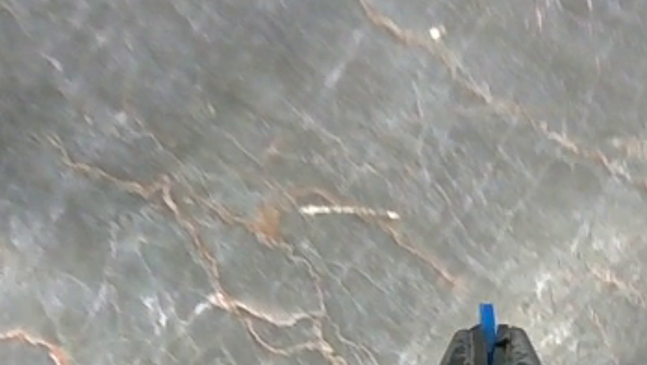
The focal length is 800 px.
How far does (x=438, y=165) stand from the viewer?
8.98 inches

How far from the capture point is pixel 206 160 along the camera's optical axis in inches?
10.84

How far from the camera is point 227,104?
0.278 meters

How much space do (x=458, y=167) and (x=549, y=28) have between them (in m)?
0.047

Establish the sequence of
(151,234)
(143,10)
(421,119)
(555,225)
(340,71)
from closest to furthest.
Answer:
1. (555,225)
2. (421,119)
3. (340,71)
4. (151,234)
5. (143,10)

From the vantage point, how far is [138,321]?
271 millimetres

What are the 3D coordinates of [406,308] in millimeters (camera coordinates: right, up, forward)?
(23, -35, 220)

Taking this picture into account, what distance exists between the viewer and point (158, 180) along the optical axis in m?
0.284

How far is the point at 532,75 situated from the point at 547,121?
0.015m

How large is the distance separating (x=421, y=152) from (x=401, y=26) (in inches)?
1.67

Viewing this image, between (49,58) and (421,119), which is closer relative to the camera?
(421,119)

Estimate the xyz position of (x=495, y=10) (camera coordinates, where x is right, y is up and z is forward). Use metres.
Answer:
(0.050, 0.050, 0.233)

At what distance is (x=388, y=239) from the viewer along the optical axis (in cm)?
23.0

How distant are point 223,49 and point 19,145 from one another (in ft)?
0.303

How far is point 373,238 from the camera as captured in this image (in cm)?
23.3

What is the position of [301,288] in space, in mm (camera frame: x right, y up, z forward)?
(-6, -31, 241)

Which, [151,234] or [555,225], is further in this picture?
[151,234]

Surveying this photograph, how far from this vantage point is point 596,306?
0.191 m

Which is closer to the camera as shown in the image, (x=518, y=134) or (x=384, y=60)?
(x=518, y=134)

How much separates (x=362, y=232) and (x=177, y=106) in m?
0.089

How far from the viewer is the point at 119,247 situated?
28.5 centimetres

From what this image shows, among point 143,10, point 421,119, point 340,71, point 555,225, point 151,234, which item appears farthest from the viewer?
point 143,10
